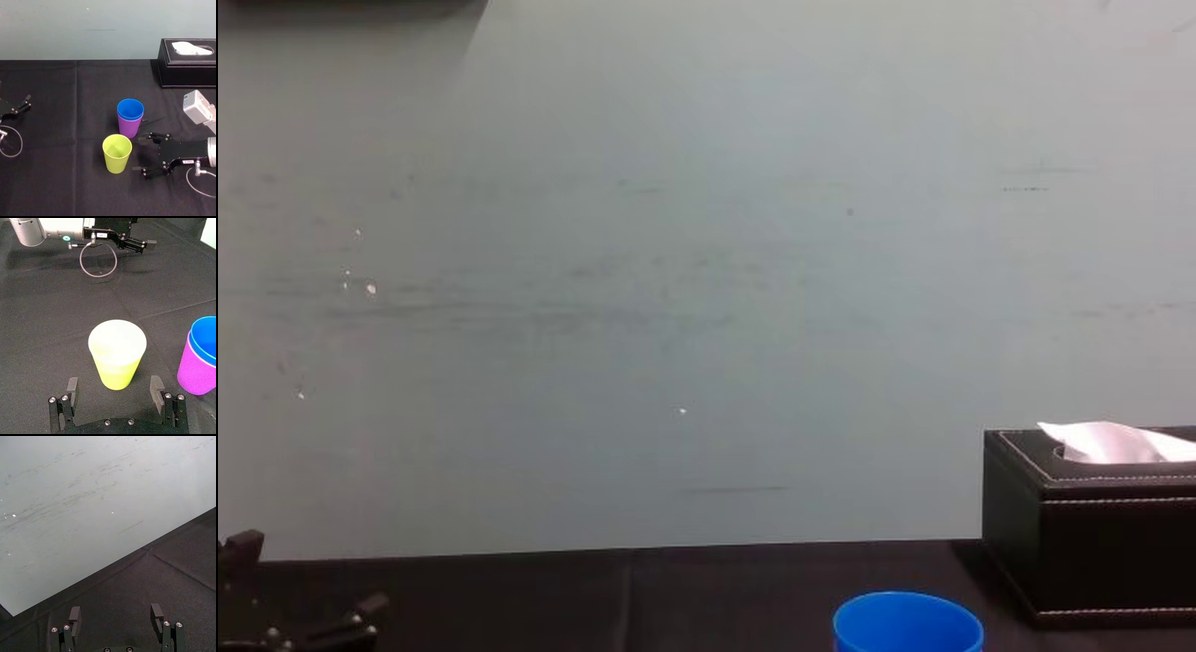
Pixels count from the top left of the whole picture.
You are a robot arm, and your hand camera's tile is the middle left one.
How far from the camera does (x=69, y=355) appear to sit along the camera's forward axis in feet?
0.917

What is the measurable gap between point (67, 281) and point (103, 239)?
0.416 ft

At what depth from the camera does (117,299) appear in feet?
1.228

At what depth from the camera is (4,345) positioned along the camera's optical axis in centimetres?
29.4

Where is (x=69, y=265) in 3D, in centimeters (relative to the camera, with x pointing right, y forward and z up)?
(-10.5, 48.0, 16.6)

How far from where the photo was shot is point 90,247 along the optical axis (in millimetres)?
548

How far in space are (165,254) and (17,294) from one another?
410 mm

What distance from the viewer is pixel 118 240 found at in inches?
14.11

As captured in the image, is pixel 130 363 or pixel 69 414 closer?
pixel 69 414

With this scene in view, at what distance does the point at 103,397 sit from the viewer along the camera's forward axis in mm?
234

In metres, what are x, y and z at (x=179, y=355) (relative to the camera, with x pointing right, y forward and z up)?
(0.111, 0.278, -0.045)

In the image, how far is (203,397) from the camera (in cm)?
23.2

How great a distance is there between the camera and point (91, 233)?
36.1 centimetres

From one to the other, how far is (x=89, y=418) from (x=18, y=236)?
37.6 cm

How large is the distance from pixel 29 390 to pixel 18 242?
54.8cm

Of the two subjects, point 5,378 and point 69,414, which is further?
point 5,378

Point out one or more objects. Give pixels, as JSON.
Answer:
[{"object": "yellow-green cup", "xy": [117, 352]}]

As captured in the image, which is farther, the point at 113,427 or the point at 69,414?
the point at 69,414
